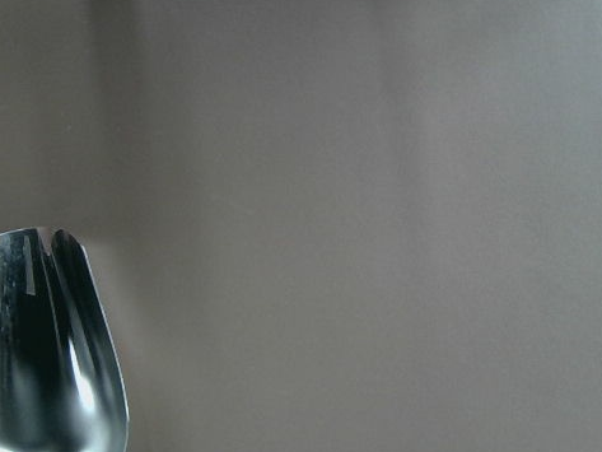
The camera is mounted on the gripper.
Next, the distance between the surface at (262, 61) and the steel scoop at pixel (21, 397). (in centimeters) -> 21.3cm
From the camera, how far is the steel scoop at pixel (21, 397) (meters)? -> 0.286m
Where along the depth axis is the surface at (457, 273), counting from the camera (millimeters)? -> 327mm
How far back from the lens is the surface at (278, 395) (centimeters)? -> 31.9cm
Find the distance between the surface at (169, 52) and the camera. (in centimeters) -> 31.4cm
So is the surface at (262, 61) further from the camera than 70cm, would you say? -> no
